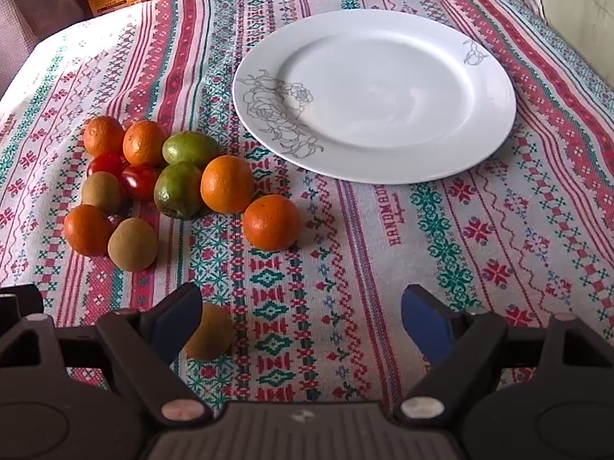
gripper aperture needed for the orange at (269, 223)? Best guess: 0.029 m.
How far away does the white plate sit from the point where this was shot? About 0.281 m.
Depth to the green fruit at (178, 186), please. About 0.220 m.
